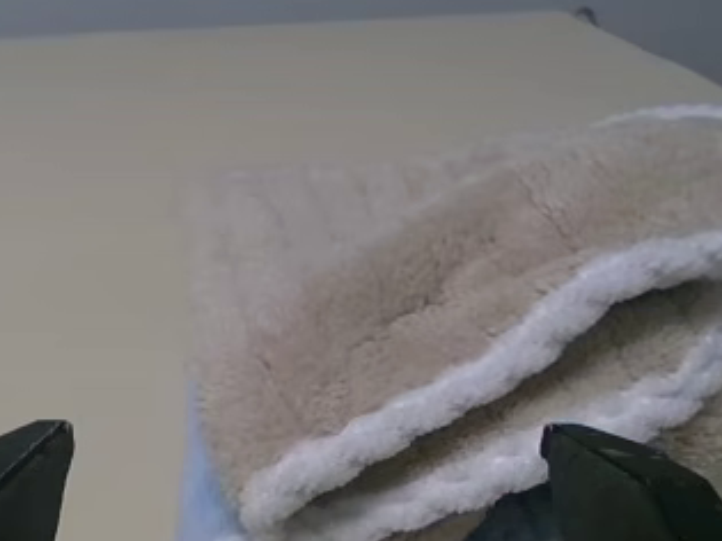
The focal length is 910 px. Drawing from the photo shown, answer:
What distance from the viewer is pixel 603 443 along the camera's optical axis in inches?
4.61

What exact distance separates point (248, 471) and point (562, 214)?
0.256 ft

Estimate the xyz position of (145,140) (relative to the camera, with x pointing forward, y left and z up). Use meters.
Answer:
(0.576, 0.138, 0.083)

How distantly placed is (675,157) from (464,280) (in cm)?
6.1

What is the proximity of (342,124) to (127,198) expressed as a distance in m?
0.191

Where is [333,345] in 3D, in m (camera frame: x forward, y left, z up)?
(0.158, 0.005, -0.013)

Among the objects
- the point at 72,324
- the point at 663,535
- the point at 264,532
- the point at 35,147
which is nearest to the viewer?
the point at 663,535

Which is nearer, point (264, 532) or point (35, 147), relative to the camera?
point (264, 532)

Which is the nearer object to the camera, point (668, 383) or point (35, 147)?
point (668, 383)

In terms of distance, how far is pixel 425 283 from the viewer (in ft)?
0.548

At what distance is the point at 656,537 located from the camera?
96 millimetres

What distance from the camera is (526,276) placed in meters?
0.162

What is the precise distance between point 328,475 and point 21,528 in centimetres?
5.4

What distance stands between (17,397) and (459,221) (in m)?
0.173

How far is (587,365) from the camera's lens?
156 millimetres

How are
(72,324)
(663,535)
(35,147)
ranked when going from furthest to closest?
1. (35,147)
2. (72,324)
3. (663,535)

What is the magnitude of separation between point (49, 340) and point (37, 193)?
0.185 metres

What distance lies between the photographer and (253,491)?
13.7 cm

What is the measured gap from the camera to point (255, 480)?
13.8 centimetres

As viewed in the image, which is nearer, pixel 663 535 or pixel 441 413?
pixel 663 535

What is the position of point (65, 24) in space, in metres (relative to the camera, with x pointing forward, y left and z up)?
(0.995, 0.327, 0.274)

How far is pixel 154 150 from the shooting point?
559mm

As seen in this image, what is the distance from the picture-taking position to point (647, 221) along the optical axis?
0.170 meters
